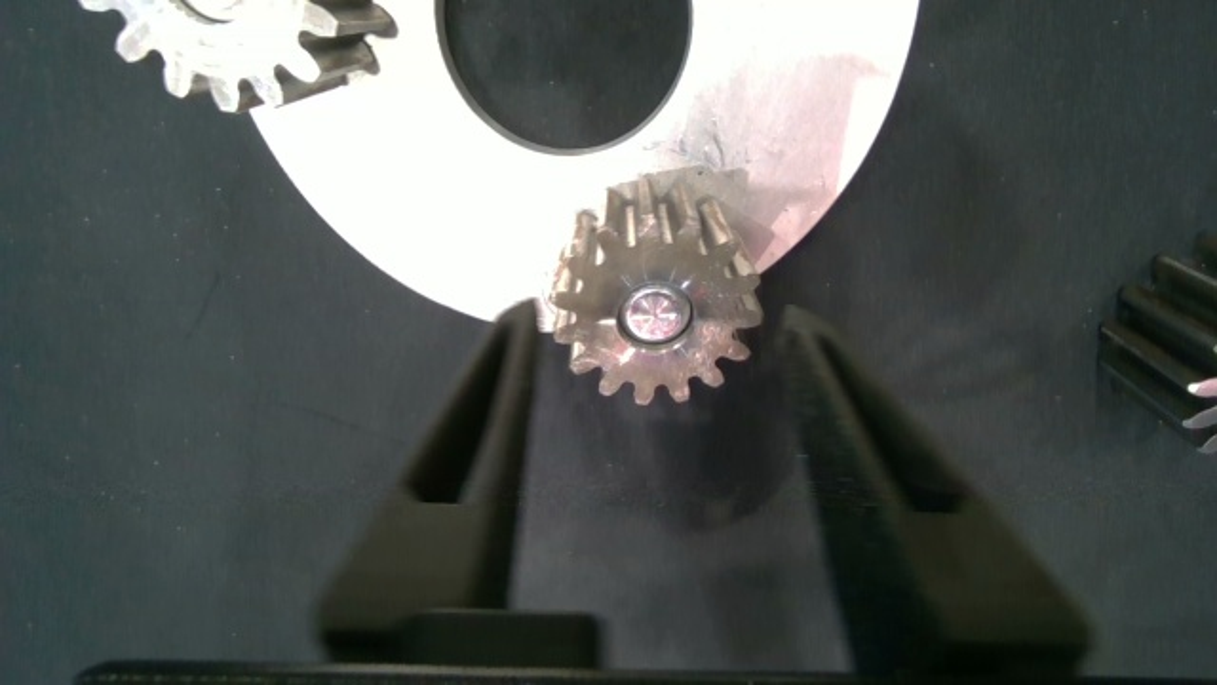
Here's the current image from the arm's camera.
Which half of the photo would you search to find the white disc, left or right? Left
If a hand at the photo's centre reaches for the white disc, does it go left or right? Left
